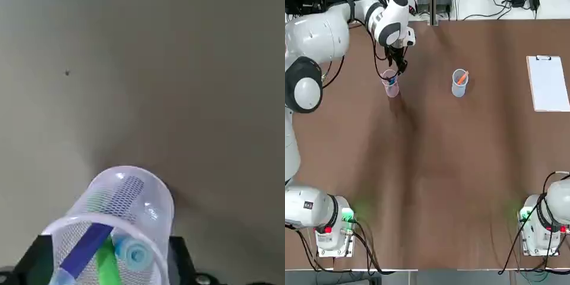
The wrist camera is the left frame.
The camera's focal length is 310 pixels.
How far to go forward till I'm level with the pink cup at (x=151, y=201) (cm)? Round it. 7
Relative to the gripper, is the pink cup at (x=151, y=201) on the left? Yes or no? no
